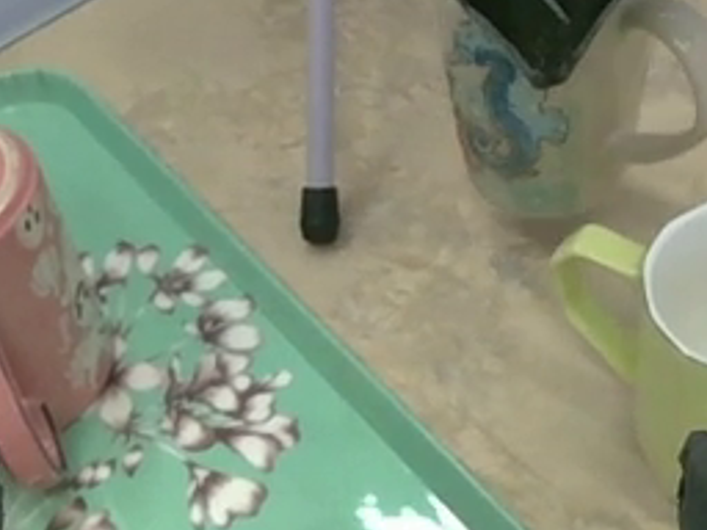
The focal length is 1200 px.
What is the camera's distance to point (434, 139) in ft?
2.05

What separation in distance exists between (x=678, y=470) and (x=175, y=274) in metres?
0.26

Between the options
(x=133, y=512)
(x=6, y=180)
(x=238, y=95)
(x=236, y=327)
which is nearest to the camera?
(x=6, y=180)

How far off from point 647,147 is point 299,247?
177mm

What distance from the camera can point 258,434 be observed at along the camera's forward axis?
508mm

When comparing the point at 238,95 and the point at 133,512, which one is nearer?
the point at 133,512

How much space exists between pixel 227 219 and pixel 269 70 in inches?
4.59

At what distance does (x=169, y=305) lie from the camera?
0.56m

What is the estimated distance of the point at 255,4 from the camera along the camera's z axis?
724 millimetres

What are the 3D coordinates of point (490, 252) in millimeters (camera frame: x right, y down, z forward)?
(64, -6, 568)

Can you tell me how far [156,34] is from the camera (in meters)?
0.71

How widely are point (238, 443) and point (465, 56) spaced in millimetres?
187

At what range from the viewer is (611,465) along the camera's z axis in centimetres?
48.3

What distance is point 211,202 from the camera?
613mm

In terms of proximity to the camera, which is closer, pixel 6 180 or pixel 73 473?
pixel 6 180

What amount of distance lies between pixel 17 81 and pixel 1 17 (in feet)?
0.44

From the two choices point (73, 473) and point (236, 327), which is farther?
point (236, 327)

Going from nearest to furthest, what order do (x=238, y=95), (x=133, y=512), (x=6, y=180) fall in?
1. (x=6, y=180)
2. (x=133, y=512)
3. (x=238, y=95)

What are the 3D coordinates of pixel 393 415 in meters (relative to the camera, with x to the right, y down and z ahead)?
(0.016, 0.063, 0.496)

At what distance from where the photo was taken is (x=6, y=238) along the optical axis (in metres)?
0.45

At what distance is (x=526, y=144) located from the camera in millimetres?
476

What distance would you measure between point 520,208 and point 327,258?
0.11 meters

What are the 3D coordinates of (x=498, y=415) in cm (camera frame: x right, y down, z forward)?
(6.1, 6.4, 50.6)
